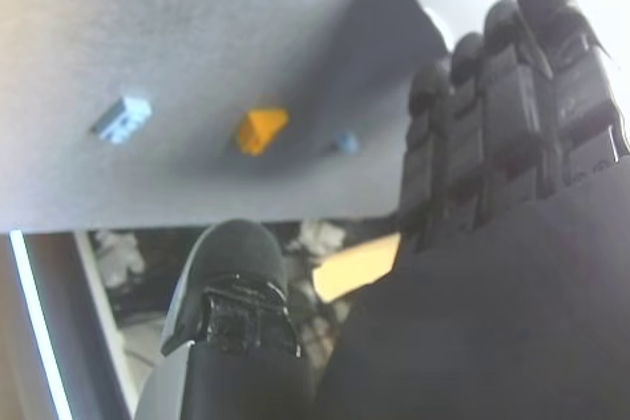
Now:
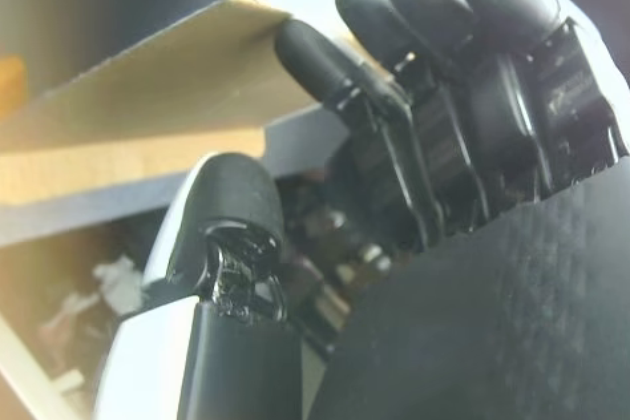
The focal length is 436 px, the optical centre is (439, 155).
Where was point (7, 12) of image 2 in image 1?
[296, 78]
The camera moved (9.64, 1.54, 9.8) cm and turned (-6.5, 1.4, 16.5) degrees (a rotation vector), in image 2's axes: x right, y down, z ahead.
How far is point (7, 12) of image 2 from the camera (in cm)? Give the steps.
Same point in image 1: (296, 78)
Lens distortion: too large to triangulate
Estimated depth ~ 22.8 cm
